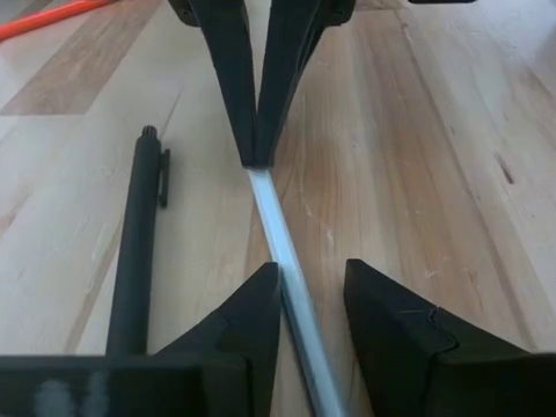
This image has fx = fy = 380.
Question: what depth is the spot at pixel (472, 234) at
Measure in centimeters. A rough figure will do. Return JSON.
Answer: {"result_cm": 11}

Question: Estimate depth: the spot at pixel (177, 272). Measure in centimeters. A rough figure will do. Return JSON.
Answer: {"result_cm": 11}

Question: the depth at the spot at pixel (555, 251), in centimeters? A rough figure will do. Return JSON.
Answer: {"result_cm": 11}

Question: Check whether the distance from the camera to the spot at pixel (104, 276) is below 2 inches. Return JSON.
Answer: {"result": false}

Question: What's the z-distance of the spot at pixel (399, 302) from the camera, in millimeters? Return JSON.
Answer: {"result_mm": 77}

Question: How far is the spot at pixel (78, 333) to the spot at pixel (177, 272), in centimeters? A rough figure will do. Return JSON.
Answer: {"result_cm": 3}

